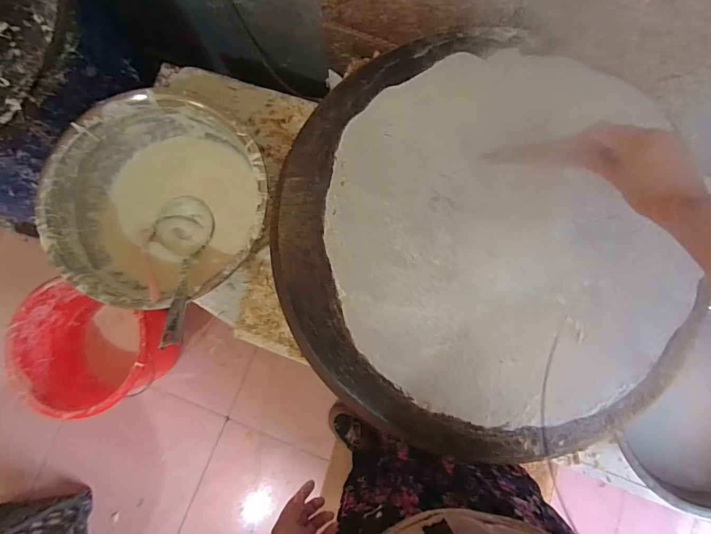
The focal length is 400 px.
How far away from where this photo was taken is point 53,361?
1146mm

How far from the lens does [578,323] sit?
1.530ft

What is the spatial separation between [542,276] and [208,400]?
1.194 m

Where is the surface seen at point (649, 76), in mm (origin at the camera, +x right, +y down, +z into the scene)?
(470, -303, 631)

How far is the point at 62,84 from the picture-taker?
0.749 meters

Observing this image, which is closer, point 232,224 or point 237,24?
point 232,224

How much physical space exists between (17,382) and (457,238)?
1.203 meters

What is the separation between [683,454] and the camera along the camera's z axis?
69.2 cm

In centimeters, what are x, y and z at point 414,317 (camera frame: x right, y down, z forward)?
(7.2, 6.2, 47.5)

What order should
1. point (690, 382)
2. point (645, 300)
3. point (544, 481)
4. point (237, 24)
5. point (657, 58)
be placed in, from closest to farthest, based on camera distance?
point (645, 300) → point (657, 58) → point (690, 382) → point (237, 24) → point (544, 481)

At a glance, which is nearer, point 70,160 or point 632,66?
point 632,66

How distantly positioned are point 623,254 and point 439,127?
27.1 centimetres

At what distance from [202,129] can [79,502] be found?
1.281 metres

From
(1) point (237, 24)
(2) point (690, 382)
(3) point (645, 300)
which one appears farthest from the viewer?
(1) point (237, 24)

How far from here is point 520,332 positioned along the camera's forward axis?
468 millimetres

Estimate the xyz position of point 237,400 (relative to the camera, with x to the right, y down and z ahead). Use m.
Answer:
(-0.391, 0.447, 1.324)

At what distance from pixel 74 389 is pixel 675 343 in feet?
4.607

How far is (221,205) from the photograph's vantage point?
80.2cm

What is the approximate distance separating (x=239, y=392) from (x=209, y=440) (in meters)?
0.180

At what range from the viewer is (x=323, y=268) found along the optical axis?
1.615 ft

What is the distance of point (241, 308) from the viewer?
79.6 cm

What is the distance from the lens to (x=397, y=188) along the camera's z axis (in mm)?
499
